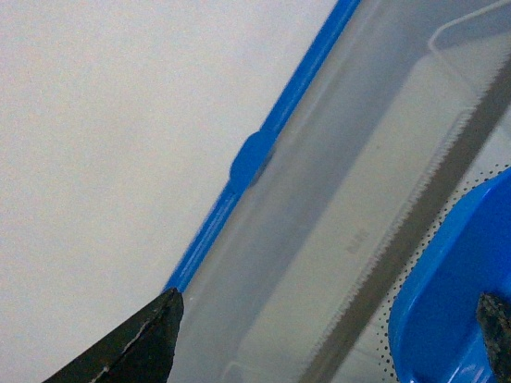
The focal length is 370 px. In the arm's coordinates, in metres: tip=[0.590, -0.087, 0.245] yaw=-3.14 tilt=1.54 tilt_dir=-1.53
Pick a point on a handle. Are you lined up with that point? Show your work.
Handle: at (295, 86)
Going straight down, the gripper lands at: (382, 333)
Offset right in the image: about -0.025 m
Offset up in the image: about 0.383 m
Image right, in the arm's axes = (cos(yaw), sin(yaw)) = (cos(-3.14), sin(-3.14)) = (-1.000, -0.002)
Image up, in the arm's axes = (-sin(yaw), cos(yaw)) = (0.002, -1.000)
Move = offset right * image right + offset up * image up = -0.025 * (-1.000, -0.002) + 0.383 * (0.002, -1.000) = (0.026, -0.383) m
New position = tip + move = (0.590, -0.087) + (0.026, -0.383) = (0.616, -0.470) m
Distance to move = sqrt(0.026^2 + (-0.383)^2) = 0.384 m
Lined up (within 0.02 m)? 0.384 >= 0.02, so no
